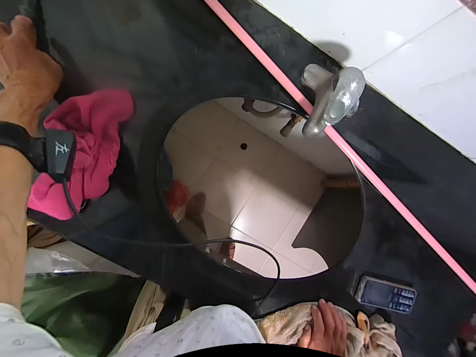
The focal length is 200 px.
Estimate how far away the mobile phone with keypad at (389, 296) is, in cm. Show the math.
Edges: (356, 287), (414, 303)
True size: about 13.3 cm
Size in pixels = sqrt((414 - 356)^2 + (303 - 287)^2) = 60 px
Distance = focal length * true size / size in pixels = 200 * 13.3 / 60 = 44.3 cm
